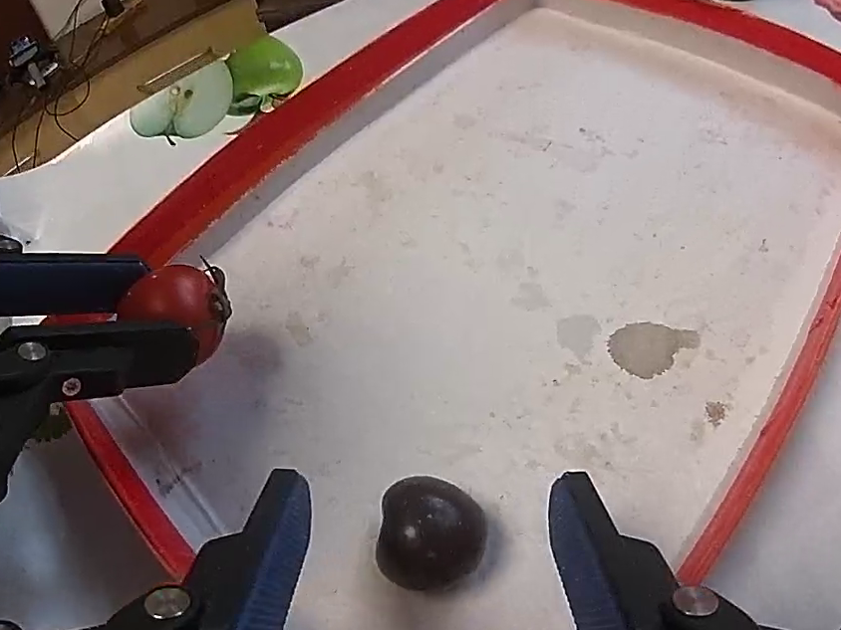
From the gripper camera's point of view, where exactly is the dark purple plum? Please answer with x, y, z in metres using the axes x forward, y right, z up.

(0.135, 0.002, -0.047)

